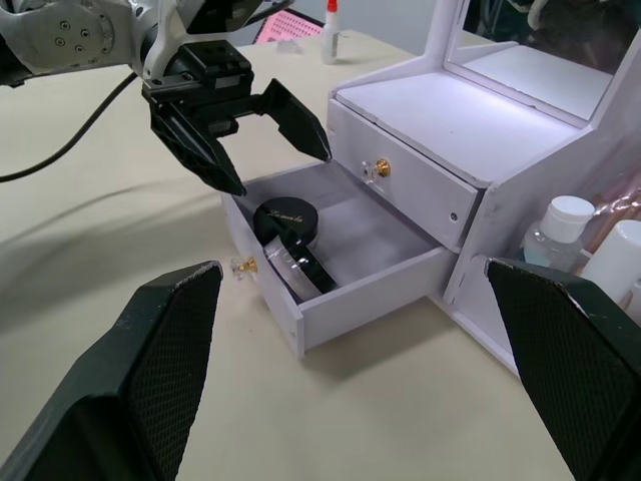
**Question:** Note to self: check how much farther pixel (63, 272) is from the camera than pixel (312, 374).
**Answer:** ~0.051 m

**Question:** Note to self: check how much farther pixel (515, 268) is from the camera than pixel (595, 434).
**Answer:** ~0.025 m

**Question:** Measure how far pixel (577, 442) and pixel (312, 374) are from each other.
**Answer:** ~0.212 m

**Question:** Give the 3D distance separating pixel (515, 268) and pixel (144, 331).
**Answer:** ~0.078 m

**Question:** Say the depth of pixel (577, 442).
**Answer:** ~0.070 m

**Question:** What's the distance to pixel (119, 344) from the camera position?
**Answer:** ~0.062 m

